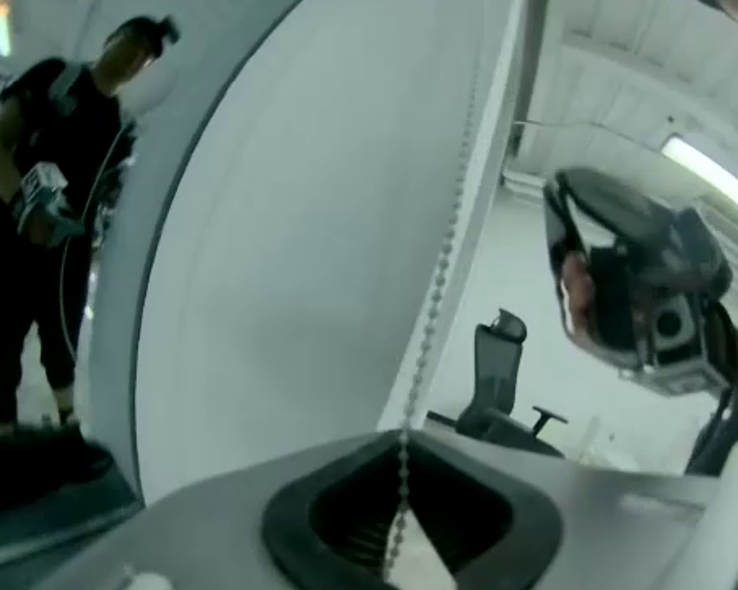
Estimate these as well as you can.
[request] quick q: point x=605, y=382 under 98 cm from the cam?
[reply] Nope.
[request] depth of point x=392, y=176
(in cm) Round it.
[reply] Roughly 16 cm from the viewpoint.
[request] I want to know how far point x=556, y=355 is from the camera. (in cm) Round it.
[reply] That's 181 cm.
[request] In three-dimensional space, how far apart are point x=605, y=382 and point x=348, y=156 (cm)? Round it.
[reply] Close to 276 cm.
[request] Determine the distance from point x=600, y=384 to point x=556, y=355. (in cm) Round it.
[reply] Around 55 cm, point to point.
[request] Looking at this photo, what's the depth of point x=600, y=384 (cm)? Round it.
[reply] Around 161 cm.
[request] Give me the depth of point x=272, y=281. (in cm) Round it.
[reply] Somewhere near 19 cm.
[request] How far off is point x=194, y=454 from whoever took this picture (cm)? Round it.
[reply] It's roughly 21 cm from the lens.
